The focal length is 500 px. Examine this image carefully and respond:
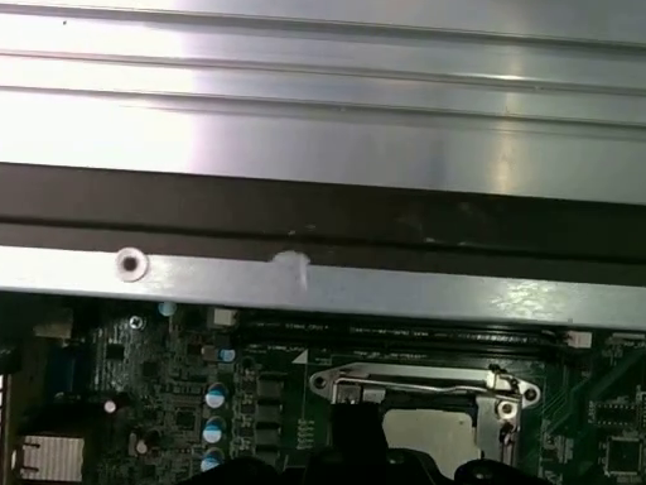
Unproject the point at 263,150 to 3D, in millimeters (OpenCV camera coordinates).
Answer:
(-28, -43, 235)

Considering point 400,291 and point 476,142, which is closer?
point 400,291

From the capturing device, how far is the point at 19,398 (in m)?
0.194

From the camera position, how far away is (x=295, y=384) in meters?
0.227

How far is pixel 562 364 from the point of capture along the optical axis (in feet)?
0.750

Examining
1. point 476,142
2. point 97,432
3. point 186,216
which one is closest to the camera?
point 186,216

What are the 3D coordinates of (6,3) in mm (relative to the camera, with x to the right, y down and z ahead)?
(-147, -111, 228)

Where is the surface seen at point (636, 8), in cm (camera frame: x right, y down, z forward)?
(14.9, -11.1, 23.1)

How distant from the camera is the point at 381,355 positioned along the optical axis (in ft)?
0.742

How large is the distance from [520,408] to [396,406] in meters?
0.057

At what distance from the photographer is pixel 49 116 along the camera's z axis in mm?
230

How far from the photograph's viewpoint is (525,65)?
0.232 metres

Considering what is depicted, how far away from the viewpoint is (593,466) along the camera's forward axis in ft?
0.756

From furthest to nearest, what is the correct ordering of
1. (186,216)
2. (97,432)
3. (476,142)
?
(476,142) → (97,432) → (186,216)

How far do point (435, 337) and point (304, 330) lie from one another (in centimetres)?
5.9

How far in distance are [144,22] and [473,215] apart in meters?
0.213

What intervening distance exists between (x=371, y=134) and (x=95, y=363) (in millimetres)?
164

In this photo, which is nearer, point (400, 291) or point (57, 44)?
point (400, 291)

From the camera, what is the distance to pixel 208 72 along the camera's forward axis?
9.04 inches

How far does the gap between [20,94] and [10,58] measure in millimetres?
17

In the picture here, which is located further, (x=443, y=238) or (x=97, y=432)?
(x=97, y=432)

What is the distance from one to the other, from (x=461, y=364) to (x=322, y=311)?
17.1cm

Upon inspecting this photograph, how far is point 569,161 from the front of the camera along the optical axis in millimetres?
240
